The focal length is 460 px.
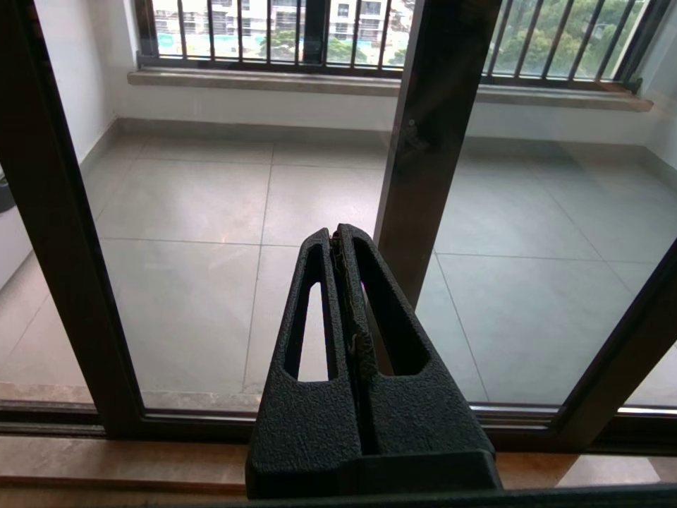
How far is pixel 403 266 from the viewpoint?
632 mm

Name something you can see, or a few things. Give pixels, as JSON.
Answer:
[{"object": "door glass", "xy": [198, 283]}]

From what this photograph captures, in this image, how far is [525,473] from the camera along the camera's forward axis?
0.841 m

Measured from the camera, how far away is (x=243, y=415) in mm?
906

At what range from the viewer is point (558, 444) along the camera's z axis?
0.847 m
